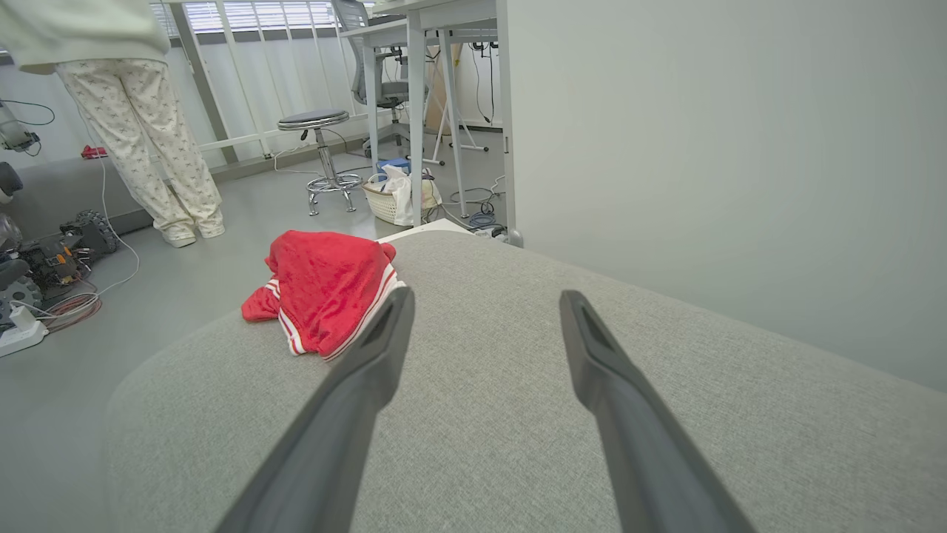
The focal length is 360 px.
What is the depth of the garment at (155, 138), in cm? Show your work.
Physical span: about 30.1 cm
Edges: (115, 164), (184, 121)
Span in the image = sqrt((184 - 115)^2 + (164 - 121)^2) = 81 px
Distance from the camera = focal length * physical span / span in the image = 360 * 30.1 / 81 = 133.8 cm
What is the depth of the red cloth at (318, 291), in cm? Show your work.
Physical span: about 12.5 cm
Edges: (287, 336), (356, 237)
Span in the image = sqrt((356 - 287)^2 + (336 - 237)^2) = 121 px
Distance from the camera = focal length * physical span / span in the image = 360 * 12.5 / 121 = 37.2 cm
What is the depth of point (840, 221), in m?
0.42
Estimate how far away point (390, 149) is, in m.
2.83
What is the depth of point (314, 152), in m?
2.89
